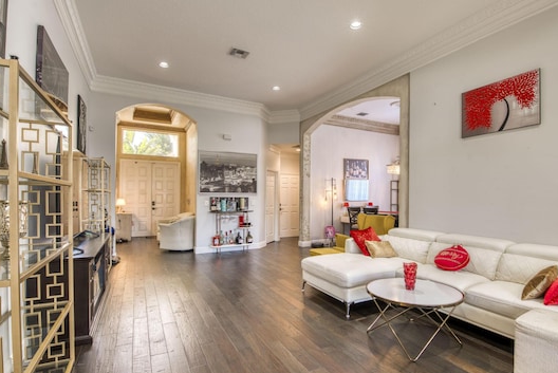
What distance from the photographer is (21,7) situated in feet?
8.13

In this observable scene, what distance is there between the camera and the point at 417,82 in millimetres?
4482

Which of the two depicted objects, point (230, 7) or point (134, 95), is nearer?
point (230, 7)

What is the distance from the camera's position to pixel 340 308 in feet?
11.6

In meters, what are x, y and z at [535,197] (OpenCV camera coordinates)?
(2.72, 0.11, 3.07)

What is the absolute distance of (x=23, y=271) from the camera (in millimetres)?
1763

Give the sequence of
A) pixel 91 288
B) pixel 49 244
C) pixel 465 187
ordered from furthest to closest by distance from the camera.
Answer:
1. pixel 465 187
2. pixel 91 288
3. pixel 49 244

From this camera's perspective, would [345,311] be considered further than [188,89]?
No

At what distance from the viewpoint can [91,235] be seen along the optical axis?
4363 mm

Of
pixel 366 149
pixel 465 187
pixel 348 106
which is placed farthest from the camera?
pixel 366 149

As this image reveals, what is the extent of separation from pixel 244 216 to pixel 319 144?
2782 mm

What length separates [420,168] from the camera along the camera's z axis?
439 cm

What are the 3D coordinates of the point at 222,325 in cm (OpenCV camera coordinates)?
(-56, 141, 311)

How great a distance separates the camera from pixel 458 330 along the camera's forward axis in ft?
9.52

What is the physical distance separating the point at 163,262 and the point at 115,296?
6.38 ft

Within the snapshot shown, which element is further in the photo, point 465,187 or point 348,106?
point 348,106

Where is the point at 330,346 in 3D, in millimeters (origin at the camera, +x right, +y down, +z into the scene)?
(457, 1405, 2647)

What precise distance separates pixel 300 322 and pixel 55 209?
253 cm

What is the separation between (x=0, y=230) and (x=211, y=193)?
5331 mm

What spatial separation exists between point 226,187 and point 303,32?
3995 mm

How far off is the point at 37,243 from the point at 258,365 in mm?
1929

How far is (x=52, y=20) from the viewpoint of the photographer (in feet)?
10.8

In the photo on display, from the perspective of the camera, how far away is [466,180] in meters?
3.75
